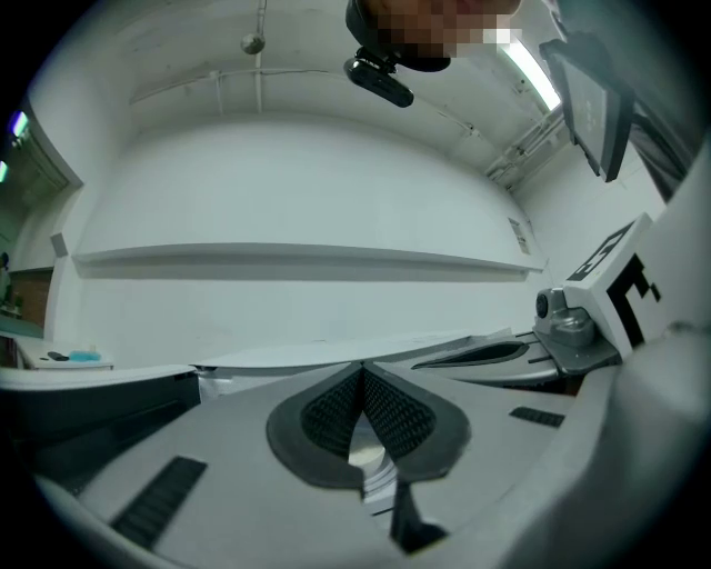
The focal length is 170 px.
What's the camera depth reading for the point at (238, 188)?
Around 0.764 m.
depth of the point at (264, 297)
That's 0.791 m.
How far does the camera sit from the point at (386, 138)?
About 1.305 m.
